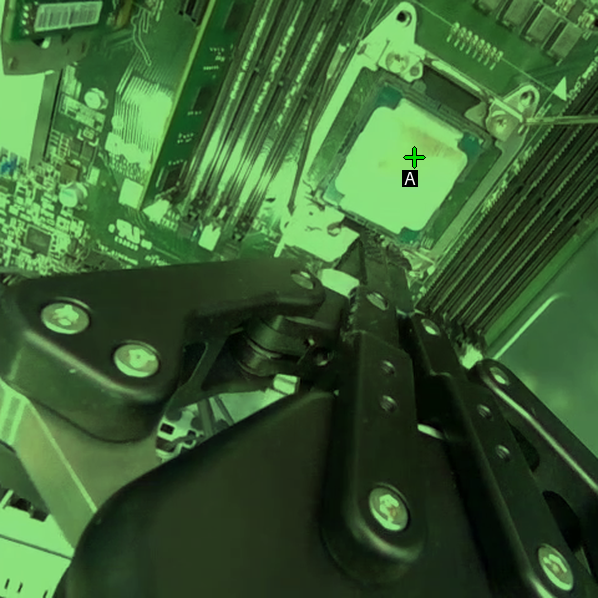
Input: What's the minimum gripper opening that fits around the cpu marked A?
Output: The cpu marked A: about 43 millimetres.
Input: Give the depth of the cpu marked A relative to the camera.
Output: About 194 millimetres.
